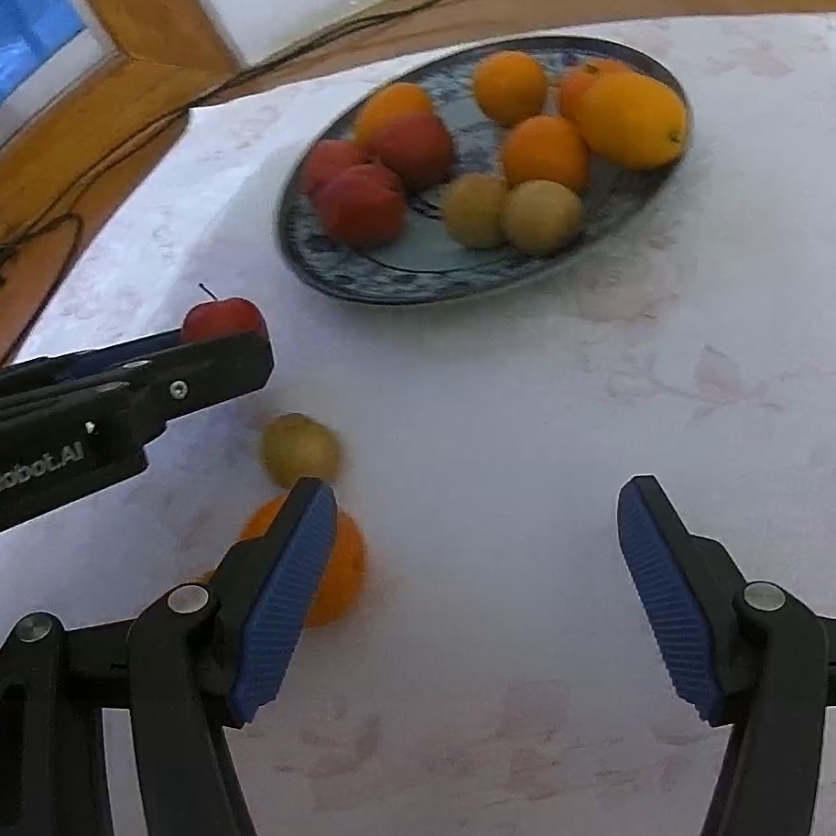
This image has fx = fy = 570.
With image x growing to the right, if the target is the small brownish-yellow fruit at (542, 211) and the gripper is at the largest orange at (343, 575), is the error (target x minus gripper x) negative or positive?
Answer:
positive
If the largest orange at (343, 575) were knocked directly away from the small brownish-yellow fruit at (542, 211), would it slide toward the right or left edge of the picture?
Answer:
left
